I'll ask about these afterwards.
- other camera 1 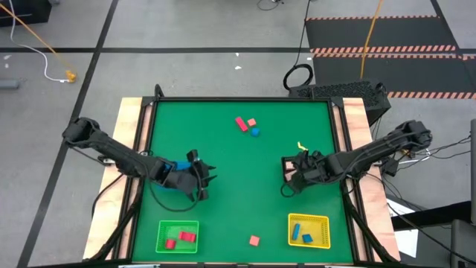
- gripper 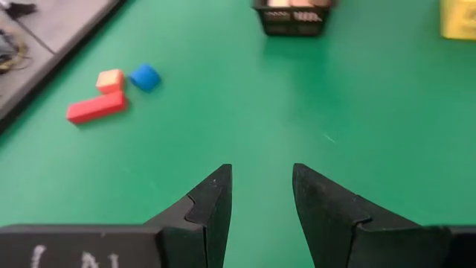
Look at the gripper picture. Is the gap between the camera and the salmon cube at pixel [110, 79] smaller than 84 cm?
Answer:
Yes
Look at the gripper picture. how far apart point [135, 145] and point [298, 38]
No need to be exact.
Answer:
About 27 cm
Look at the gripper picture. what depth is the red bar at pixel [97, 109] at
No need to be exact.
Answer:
About 31 cm
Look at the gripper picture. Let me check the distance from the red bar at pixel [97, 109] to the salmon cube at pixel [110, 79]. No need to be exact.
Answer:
About 5 cm
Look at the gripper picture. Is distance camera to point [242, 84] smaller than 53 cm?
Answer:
Yes
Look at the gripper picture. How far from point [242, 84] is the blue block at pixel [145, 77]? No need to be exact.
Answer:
About 14 cm
